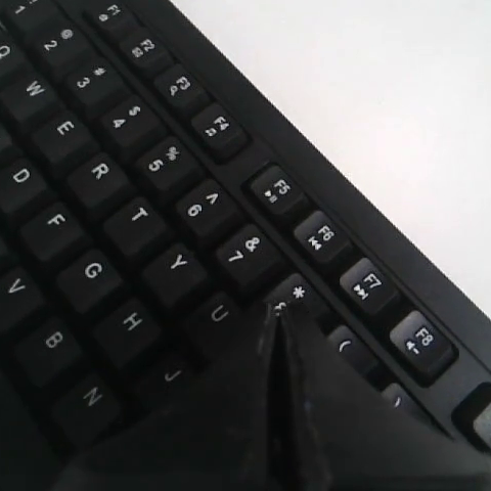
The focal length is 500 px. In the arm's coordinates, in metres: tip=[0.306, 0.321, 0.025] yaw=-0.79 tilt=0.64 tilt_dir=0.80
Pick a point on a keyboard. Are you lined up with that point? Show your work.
Keyboard: pixel (68, 205)
Where the gripper would land if lowered vertically: (276, 366)
Gap right in the picture ≈ -0.062 m
Gap up in the picture ≈ 0.046 m
Picture right, in the arm's axes = (cos(yaw), sin(yaw)) = (cos(-0.79), sin(-0.79)) = (0.704, -0.710)
Picture up, in the arm's axes = (-sin(yaw), cos(yaw)) = (0.710, 0.704)
Move = gap right × picture right + gap up × picture up = -0.062 × (0.704, -0.710) + 0.046 × (0.710, 0.704) = (-0.011, 0.076) m
Goal = tip + move = (0.306, 0.321) + (-0.011, 0.076) = (0.295, 0.397) m
Distance to move = √((-0.011)² + 0.076²) = 0.077 m
Lined up (within 0.02 m)? 0.077 ≥ 0.02, so no
